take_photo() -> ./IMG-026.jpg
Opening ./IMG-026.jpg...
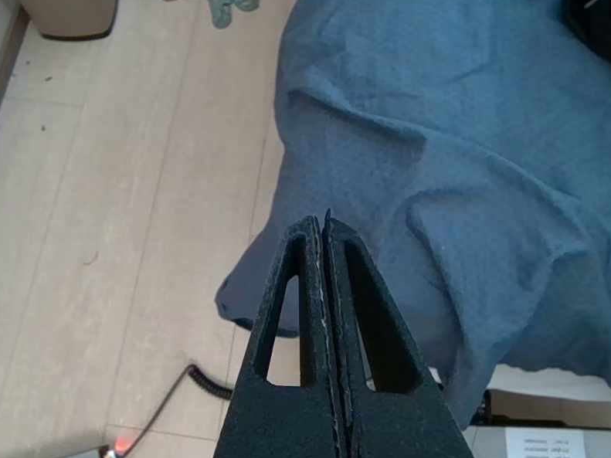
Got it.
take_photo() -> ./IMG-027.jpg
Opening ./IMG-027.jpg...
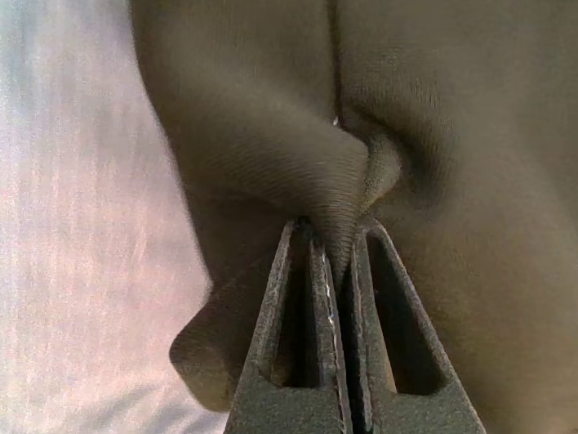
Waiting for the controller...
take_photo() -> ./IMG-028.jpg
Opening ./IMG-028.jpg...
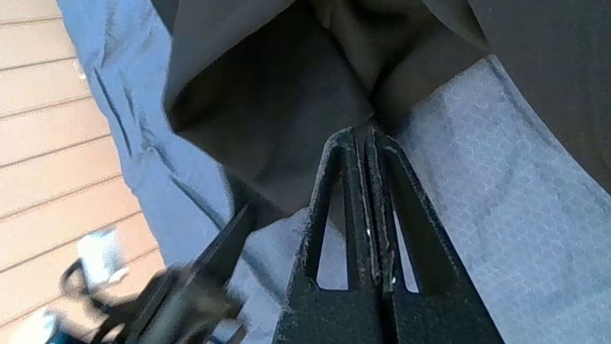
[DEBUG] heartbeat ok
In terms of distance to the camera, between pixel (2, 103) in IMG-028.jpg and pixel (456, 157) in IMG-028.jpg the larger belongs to pixel (2, 103) in IMG-028.jpg.
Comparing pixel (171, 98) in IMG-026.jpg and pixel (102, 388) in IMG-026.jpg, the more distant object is pixel (171, 98) in IMG-026.jpg.
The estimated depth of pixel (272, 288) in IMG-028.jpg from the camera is 51 cm.
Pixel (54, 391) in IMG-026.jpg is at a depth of 94 cm.
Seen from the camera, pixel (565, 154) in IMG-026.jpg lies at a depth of 48 cm.
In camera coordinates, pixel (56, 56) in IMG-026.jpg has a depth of 121 cm.
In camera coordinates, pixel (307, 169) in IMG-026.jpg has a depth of 50 cm.
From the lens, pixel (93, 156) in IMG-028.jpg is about 117 cm away.
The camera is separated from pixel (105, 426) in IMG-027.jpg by 23 cm.
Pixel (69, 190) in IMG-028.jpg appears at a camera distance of 112 cm.
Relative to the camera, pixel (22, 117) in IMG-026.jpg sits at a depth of 114 cm.
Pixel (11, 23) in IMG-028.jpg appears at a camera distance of 109 cm.
